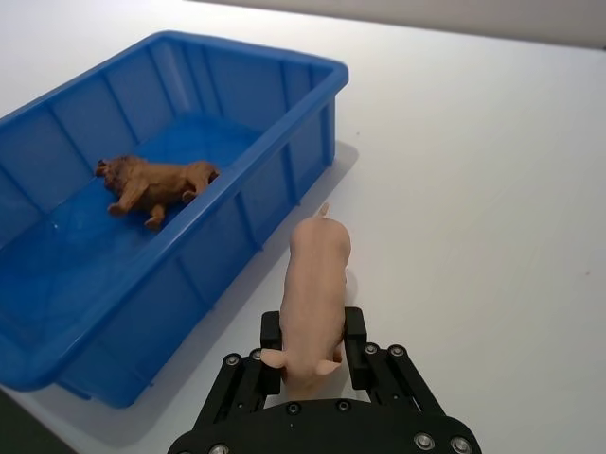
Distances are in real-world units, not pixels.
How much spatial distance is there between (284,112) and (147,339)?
0.198 metres

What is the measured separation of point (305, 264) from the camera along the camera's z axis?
16.8 cm

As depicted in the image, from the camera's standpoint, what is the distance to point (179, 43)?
302 millimetres

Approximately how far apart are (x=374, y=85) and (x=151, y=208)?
0.796 feet

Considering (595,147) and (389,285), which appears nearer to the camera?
(389,285)

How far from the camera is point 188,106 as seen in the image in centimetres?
34.4

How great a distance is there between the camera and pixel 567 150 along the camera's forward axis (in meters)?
0.277

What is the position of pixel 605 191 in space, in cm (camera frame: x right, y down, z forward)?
(20.3, -2.4, 24.7)

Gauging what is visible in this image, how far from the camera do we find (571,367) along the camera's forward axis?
0.178 meters

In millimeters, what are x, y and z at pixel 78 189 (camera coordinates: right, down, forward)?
(-171, -29, 284)

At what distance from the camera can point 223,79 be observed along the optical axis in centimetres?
30.5

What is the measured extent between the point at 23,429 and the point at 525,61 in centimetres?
48.2

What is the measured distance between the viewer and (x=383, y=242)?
0.781 ft

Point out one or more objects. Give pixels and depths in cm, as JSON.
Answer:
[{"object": "blue box", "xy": [237, 227], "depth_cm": 20.5}, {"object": "pink pig doll", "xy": [318, 274], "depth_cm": 16.6}, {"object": "brown lion doll", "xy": [155, 183], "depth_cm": 25.1}]

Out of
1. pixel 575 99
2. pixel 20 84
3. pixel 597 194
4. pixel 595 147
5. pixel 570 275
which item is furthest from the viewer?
pixel 20 84

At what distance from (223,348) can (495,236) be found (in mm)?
177

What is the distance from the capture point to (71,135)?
26.8 cm

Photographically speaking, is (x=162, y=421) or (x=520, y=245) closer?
(x=162, y=421)
